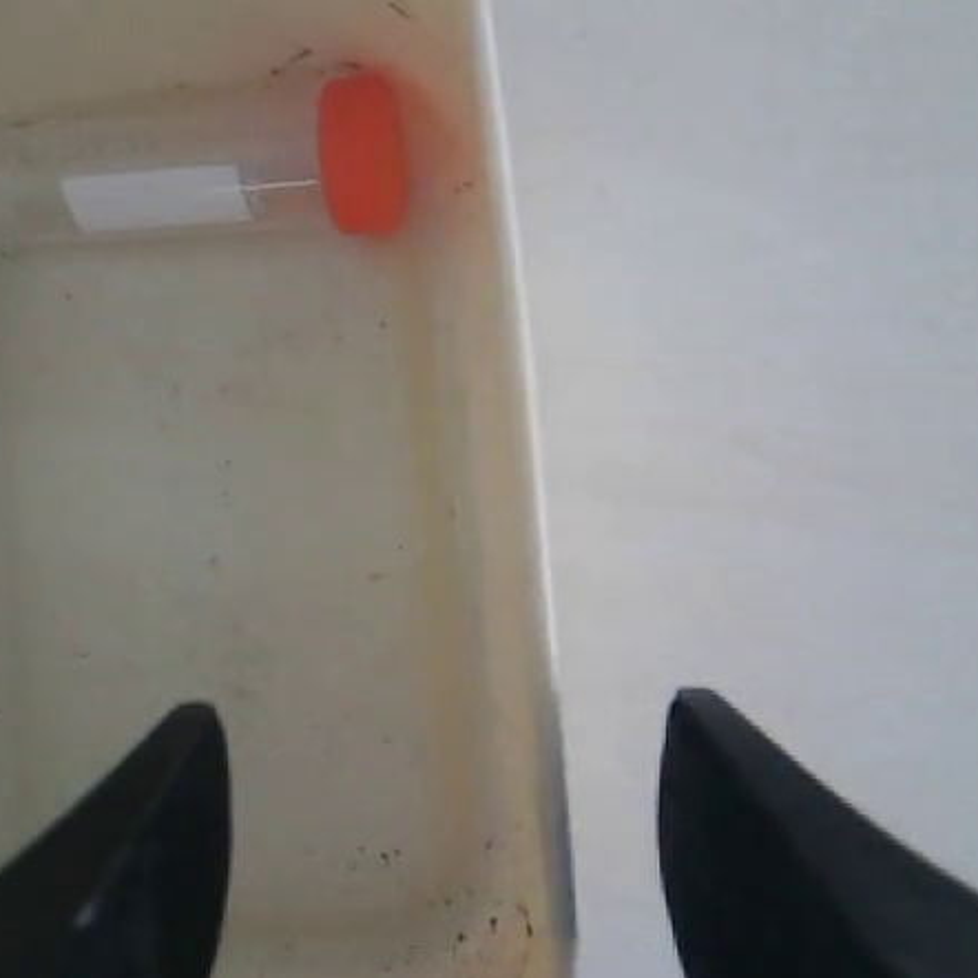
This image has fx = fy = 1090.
How far forward of the tool tip is the orange-red cap, along the tool axis? Answer: approx. 6.2 inches
Estimate how far the orange-red cap sits to the left or right of the gripper tips. Answer: left 0.6 inches
